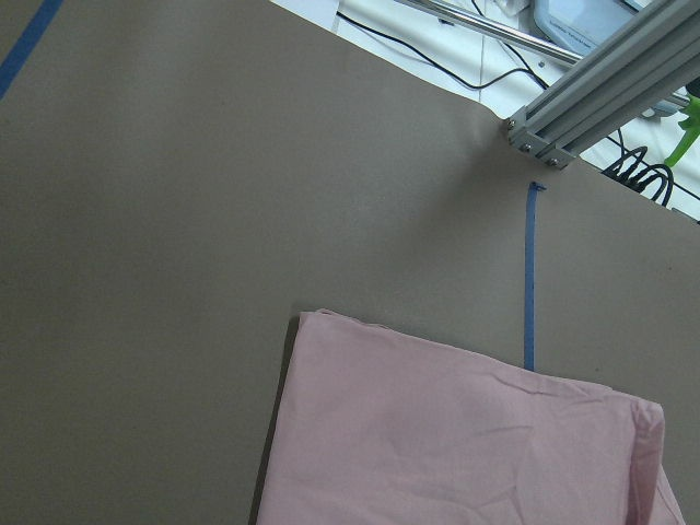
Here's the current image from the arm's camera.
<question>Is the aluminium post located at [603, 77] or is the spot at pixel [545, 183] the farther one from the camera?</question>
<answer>spot at pixel [545, 183]</answer>
